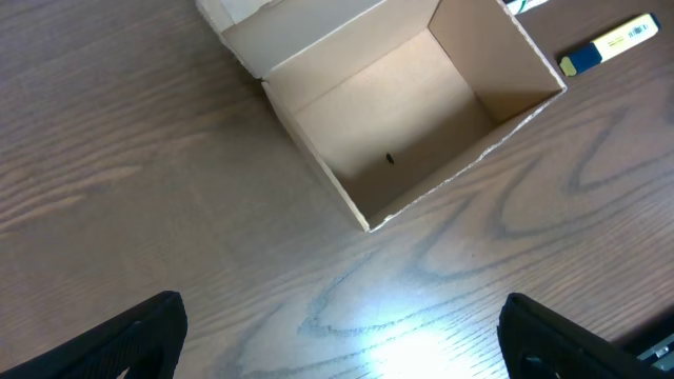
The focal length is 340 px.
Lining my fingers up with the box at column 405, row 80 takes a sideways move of 7 centimeters to the right.
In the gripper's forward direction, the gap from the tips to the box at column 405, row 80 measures 30 centimeters.
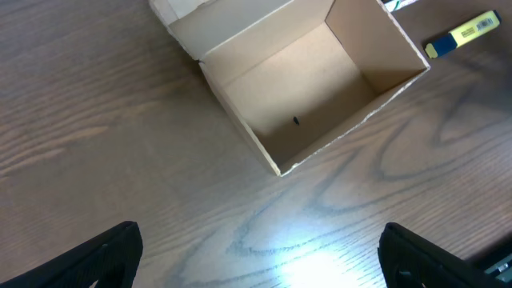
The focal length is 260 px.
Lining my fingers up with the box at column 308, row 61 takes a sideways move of 7 centimeters to the right.
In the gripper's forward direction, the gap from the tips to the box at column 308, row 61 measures 30 centimeters.
